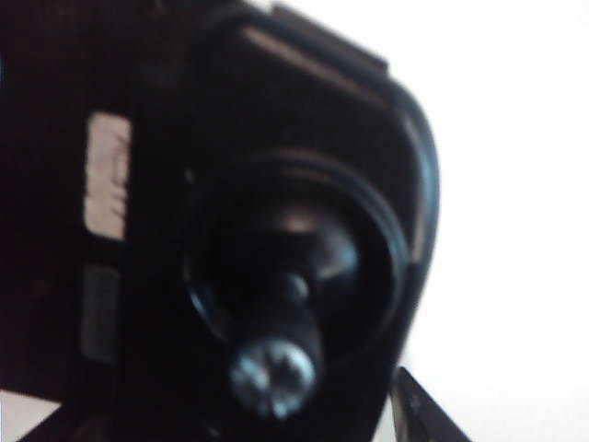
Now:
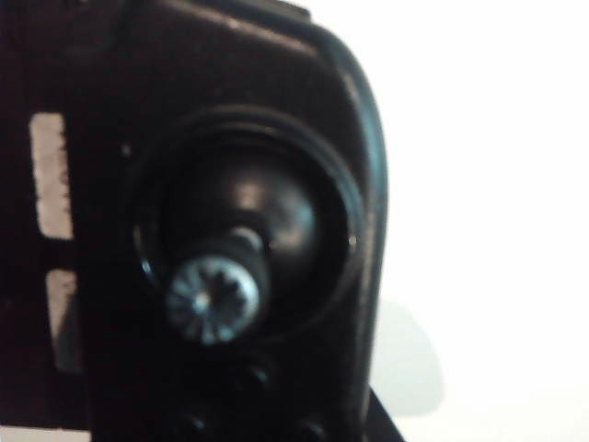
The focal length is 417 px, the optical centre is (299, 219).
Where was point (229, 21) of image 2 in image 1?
moved
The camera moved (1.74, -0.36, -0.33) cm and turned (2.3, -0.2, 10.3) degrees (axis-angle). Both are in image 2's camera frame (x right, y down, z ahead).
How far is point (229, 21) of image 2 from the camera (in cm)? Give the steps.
Same point in image 1: it moved, so can't triangulate
Depth ≈ 5.3 cm
